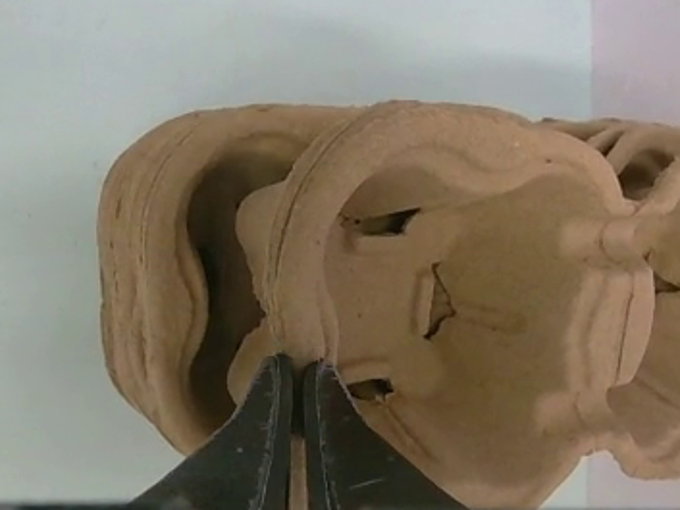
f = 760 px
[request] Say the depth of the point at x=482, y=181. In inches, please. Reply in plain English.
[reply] From where the picture was taken, the point at x=482, y=181 is about 7 in away.
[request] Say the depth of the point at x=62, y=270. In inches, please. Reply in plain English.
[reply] From where the picture was taken, the point at x=62, y=270 is about 11 in away.
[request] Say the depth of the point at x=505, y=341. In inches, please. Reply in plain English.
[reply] From where the picture was taken, the point at x=505, y=341 is about 9 in away.
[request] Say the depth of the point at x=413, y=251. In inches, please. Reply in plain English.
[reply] From where the picture was taken, the point at x=413, y=251 is about 9 in away.
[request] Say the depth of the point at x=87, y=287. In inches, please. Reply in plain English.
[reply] From where the picture was taken, the point at x=87, y=287 is about 11 in away.
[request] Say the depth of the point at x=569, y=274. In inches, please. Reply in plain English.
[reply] From where the picture was taken, the point at x=569, y=274 is about 8 in away.
